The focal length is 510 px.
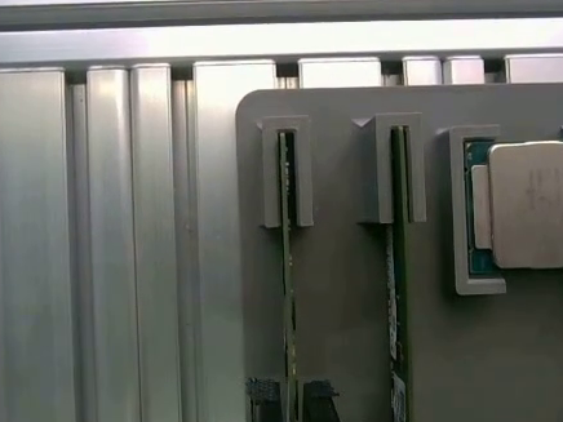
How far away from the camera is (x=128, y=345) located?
186 mm

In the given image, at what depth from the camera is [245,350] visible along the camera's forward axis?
7.26 inches

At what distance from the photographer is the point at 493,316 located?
18.6cm

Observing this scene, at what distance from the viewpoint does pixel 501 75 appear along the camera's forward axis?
19.8 cm

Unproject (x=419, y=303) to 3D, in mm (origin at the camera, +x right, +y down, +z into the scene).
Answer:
(49, 33, 184)

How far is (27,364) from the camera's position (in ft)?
0.603

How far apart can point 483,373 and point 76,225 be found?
15.9cm

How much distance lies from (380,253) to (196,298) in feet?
0.227

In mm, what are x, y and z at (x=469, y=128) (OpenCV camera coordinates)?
(65, -29, 177)

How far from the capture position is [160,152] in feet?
0.617

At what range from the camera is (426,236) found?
185mm

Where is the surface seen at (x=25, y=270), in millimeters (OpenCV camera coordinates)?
(-95, 22, 184)

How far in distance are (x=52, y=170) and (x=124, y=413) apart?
0.094m

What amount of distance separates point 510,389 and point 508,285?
3.8 centimetres

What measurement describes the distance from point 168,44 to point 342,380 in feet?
0.456

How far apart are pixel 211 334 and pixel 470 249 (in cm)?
9.7

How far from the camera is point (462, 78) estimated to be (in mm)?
195

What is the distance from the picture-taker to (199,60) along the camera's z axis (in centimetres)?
19.1
